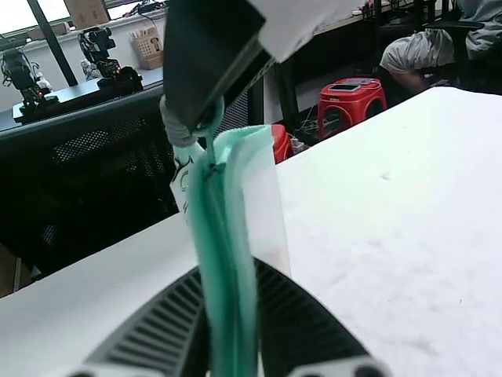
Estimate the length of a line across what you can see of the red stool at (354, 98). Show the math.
Real size ≈ 30.6 cm
Edge pixels: (318, 116), (381, 86)
Size in the image = √((381 − 318)² + (116 − 86)²) = 70 px
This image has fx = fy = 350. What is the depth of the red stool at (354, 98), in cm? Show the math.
Distance from the camera = focal length × real size ÷ size in the image = 350 × 30.6 ÷ 70 = 153.0 cm
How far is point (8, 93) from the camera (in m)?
1.578
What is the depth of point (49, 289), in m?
0.468
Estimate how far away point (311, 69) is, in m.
2.014
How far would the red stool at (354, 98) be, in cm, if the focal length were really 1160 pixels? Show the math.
Distance from the camera = focal length × real size ÷ size in the image = 1160 × 30.6 ÷ 70 = 507.1 cm
